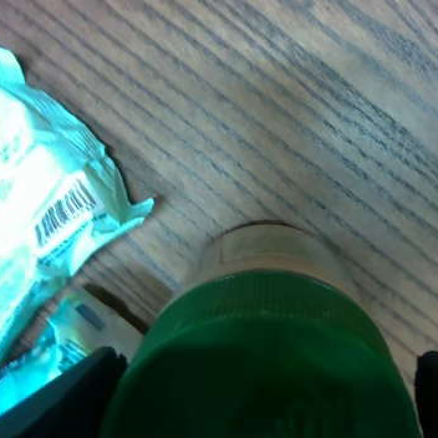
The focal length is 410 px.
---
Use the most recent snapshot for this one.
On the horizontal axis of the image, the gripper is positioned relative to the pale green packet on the right.
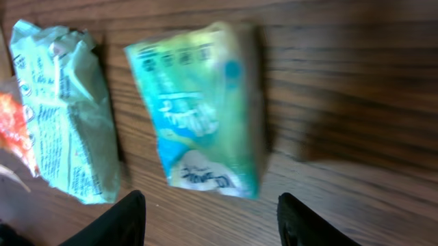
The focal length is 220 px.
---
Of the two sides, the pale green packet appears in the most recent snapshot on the left.
